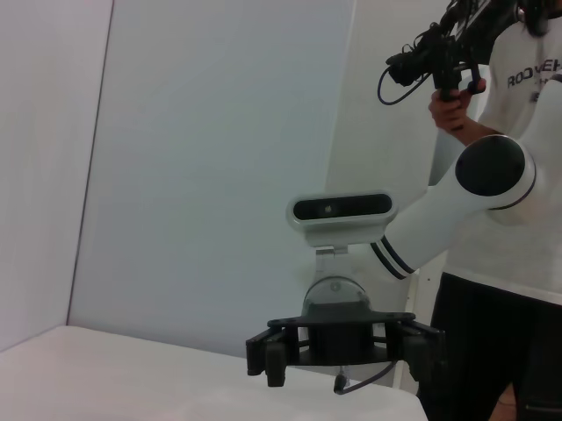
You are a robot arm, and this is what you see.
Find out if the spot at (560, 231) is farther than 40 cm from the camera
yes
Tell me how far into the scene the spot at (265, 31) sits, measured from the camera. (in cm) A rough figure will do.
84 cm
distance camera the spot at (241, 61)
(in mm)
846 mm
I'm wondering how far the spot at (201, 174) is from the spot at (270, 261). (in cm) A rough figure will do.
18 cm
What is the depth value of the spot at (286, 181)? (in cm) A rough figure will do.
85 cm
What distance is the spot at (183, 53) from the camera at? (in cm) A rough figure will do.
85 cm
